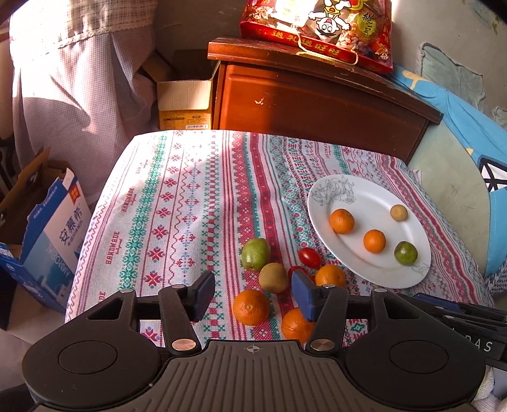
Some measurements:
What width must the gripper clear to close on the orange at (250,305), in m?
0.030 m

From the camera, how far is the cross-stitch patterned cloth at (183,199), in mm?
282 mm

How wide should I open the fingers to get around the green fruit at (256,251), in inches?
1.0 in

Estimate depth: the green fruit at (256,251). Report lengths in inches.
8.7 in

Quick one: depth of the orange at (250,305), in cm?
18.1 cm

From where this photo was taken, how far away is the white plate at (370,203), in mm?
338 mm

